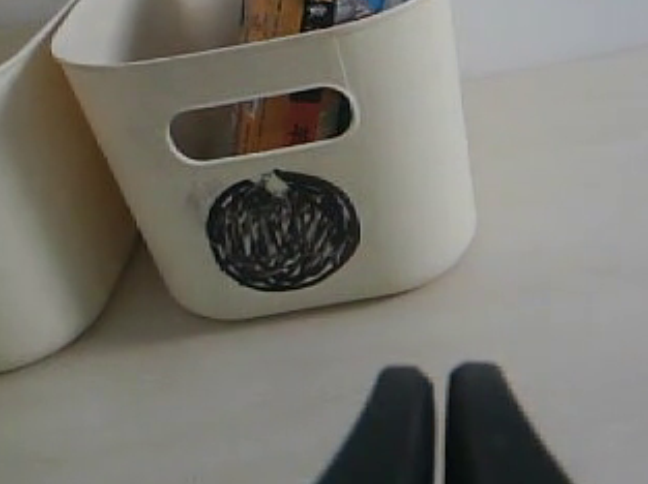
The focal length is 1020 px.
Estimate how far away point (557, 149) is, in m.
0.59
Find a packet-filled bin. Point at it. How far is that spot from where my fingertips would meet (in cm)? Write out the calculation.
Where the fingertips would meet: pixel (442, 432), depth ≈ 12.0 cm
Packet-filled bin: pixel (352, 216), depth ≈ 45.8 cm
Forward = object depth - fingertip depth = 45.8 - 12.0 = 33.8 cm
Right of the fingertips ≈ -4.2 cm
Down from the fingertips ≈ -0.8 cm
Total distance = sqrt(forward^2 + right^2 + down^2) = sqrt(33.8^2 + (-4.2)^2 + (-0.8)^2) = 34.1 cm
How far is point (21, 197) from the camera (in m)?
0.46
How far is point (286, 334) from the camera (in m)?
0.48
